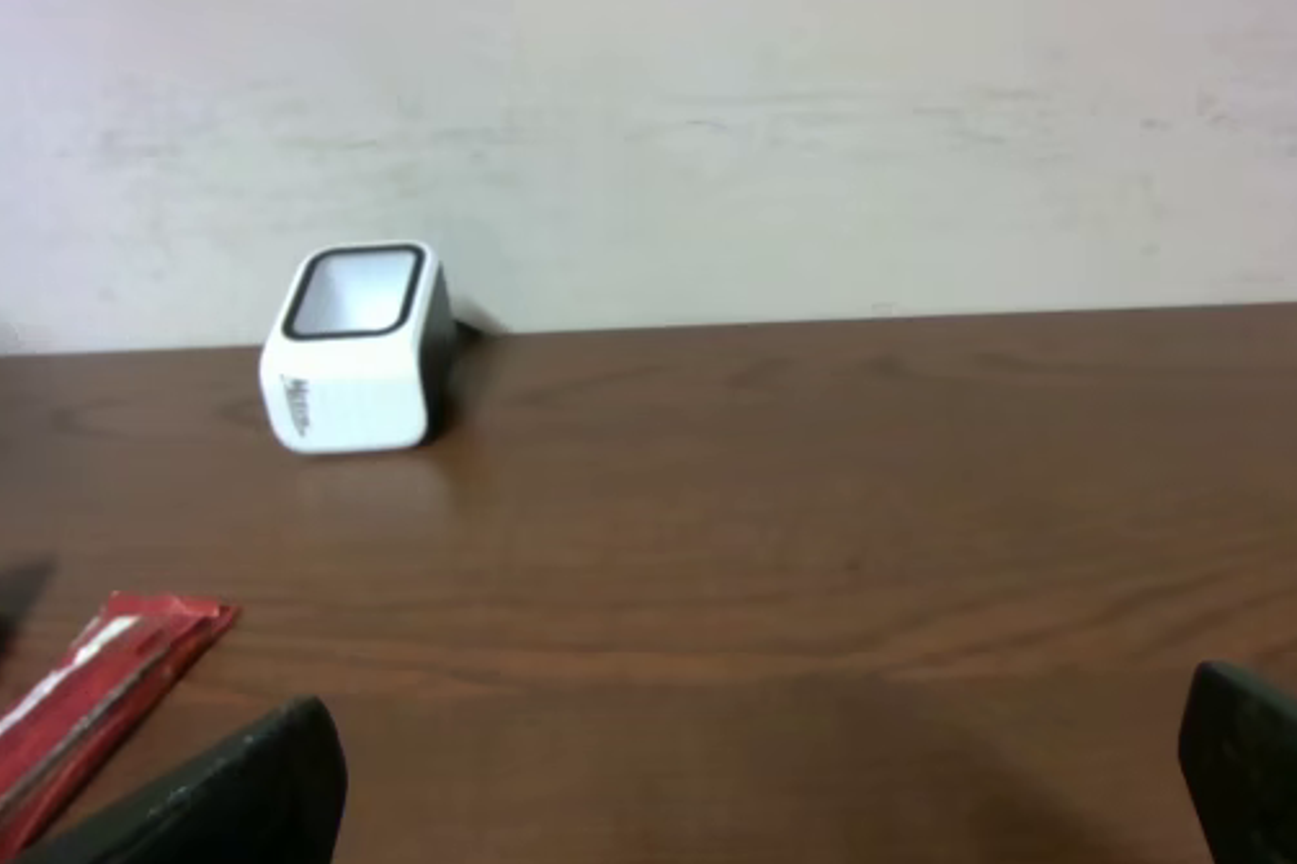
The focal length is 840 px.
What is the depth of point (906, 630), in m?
0.34
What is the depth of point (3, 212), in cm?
57.3
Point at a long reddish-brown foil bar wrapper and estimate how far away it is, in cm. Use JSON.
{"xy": [6, 780], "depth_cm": 26.7}
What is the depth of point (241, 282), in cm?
59.9
